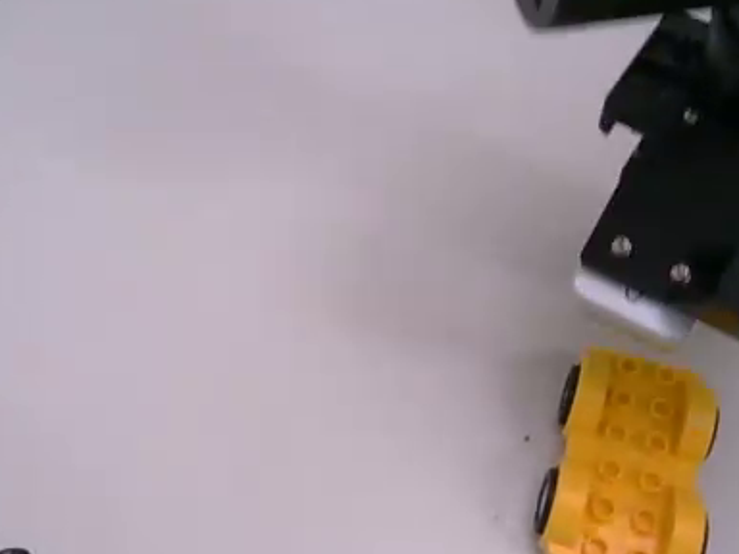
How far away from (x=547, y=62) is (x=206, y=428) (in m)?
0.293

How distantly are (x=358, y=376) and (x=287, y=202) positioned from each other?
109mm

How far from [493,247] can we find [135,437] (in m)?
0.191

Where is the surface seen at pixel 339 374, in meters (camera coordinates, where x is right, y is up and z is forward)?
(-0.013, -0.044, 0.340)

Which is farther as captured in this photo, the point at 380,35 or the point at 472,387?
the point at 380,35

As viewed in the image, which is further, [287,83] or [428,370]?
[287,83]

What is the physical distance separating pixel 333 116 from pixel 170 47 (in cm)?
11.9

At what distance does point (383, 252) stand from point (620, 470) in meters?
0.156

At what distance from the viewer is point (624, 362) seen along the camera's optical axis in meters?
0.314

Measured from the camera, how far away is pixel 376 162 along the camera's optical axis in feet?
1.354

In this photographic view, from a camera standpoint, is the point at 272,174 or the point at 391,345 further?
the point at 272,174

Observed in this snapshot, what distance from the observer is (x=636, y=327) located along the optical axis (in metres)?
0.238

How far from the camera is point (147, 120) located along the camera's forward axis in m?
0.436

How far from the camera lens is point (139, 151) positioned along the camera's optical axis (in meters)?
0.422

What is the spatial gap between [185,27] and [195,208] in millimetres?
149

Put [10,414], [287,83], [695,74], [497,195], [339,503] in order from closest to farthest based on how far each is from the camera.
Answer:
1. [695,74]
2. [339,503]
3. [10,414]
4. [497,195]
5. [287,83]

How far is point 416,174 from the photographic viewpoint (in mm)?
407

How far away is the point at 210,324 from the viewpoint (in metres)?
0.357

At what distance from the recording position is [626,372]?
31.0 centimetres

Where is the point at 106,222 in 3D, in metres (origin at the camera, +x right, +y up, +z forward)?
(-0.135, 0.028, 0.394)

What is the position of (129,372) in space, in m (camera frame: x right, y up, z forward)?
(-0.109, -0.044, 0.344)

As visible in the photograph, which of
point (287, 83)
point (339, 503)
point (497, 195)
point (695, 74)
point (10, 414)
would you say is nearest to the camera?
point (695, 74)

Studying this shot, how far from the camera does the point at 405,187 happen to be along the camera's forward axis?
1.319 ft
